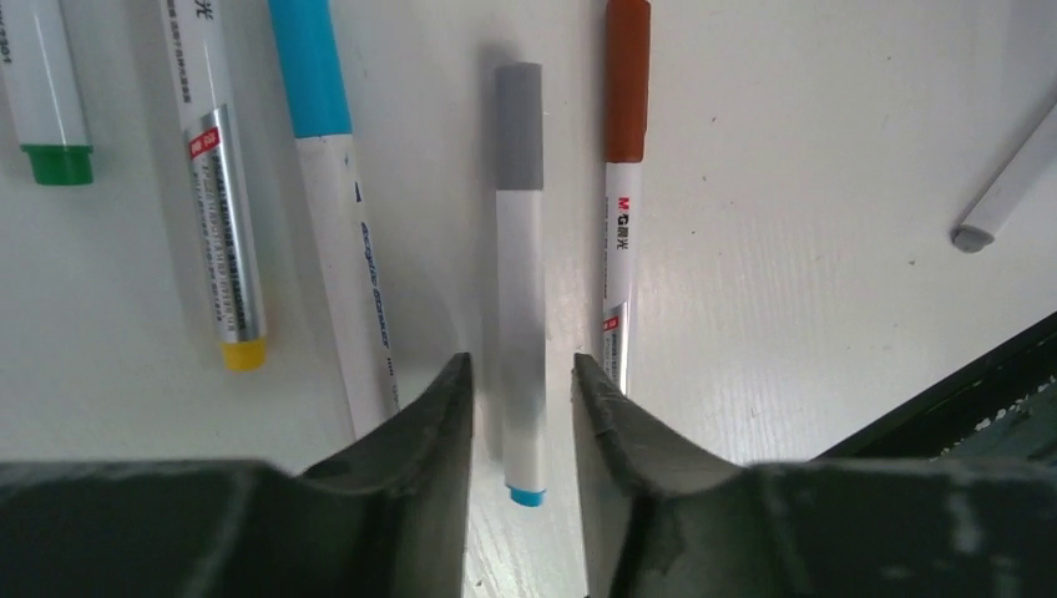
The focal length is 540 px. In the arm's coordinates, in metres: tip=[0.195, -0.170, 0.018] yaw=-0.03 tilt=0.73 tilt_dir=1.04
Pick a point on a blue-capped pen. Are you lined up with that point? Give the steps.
Blue-capped pen: at (335, 238)
Where the gripper would land if lowered straight down: (515, 356)
Gap right in the picture ≈ -0.047 m
Gap up in the picture ≈ 0.038 m
Picture right, in the arm's axes = (cos(yaw), sin(yaw)) = (cos(-0.03), sin(-0.03)) = (1.000, -0.030)
Picture up, in the arm's axes = (-sin(yaw), cos(yaw)) = (0.030, 1.000)
Move = gap right · picture right + gap up · picture up = -0.047 · (1.000, -0.030) + 0.038 · (0.030, 1.000) = (-0.046, 0.039) m
New position = tip + move = (0.195, -0.170) + (-0.046, 0.039) = (0.149, -0.131) m
Length of the move = √((-0.046)² + 0.039²) = 0.060 m
Lined up (within 0.02 m)? 0.060 ≥ 0.02, so no
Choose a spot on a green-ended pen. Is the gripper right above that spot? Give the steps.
Green-ended pen: at (49, 87)
Where the gripper would land if lowered straight down: (515, 356)
Gap right in the picture ≈ -0.095 m
Gap up in the picture ≈ 0.069 m
Picture right, in the arm's axes = (cos(yaw), sin(yaw)) = (cos(-0.03), sin(-0.03)) = (1.000, -0.030)
Picture up, in the arm's axes = (-sin(yaw), cos(yaw)) = (0.030, 1.000)
Move = gap right · picture right + gap up · picture up = -0.095 · (1.000, -0.030) + 0.069 · (0.030, 1.000) = (-0.093, 0.072) m
New position = tip + move = (0.195, -0.170) + (-0.093, 0.072) = (0.102, -0.098) m
Length of the move = √((-0.093)² + 0.072²) = 0.118 m
Lined up (within 0.02 m)? 0.118 ≥ 0.02, so no
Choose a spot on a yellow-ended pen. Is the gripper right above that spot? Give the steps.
Yellow-ended pen: at (221, 187)
Where the gripper would land if lowered straight down: (515, 356)
Gap right in the picture ≈ -0.070 m
Gap up in the picture ≈ 0.050 m
Picture right, in the arm's axes = (cos(yaw), sin(yaw)) = (cos(-0.03), sin(-0.03)) = (1.000, -0.030)
Picture up, in the arm's axes = (-sin(yaw), cos(yaw)) = (0.030, 1.000)
Move = gap right · picture right + gap up · picture up = -0.070 · (1.000, -0.030) + 0.050 · (0.030, 1.000) = (-0.069, 0.052) m
New position = tip + move = (0.195, -0.170) + (-0.069, 0.052) = (0.126, -0.118) m
Length of the move = √((-0.069)² + 0.052²) = 0.086 m
Lined up (within 0.02 m)? 0.086 ≥ 0.02, so no
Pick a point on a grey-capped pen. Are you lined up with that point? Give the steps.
Grey-capped pen: at (520, 249)
Where the gripper would land if lowered straight down: (515, 356)
Gap right in the picture ≈ 0.002 m
Gap up in the picture ≈ 0.031 m
Picture right, in the arm's axes = (cos(yaw), sin(yaw)) = (cos(-0.03), sin(-0.03)) = (1.000, -0.030)
Picture up, in the arm's axes = (-sin(yaw), cos(yaw)) = (0.030, 1.000)
Move = gap right · picture right + gap up · picture up = 0.002 · (1.000, -0.030) + 0.031 · (0.030, 1.000) = (0.003, 0.031) m
New position = tip + move = (0.195, -0.170) + (0.003, 0.031) = (0.198, -0.139) m
Length of the move = √(0.003² + 0.031²) = 0.031 m
Lined up (within 0.02 m)? 0.031 ≥ 0.02, so no
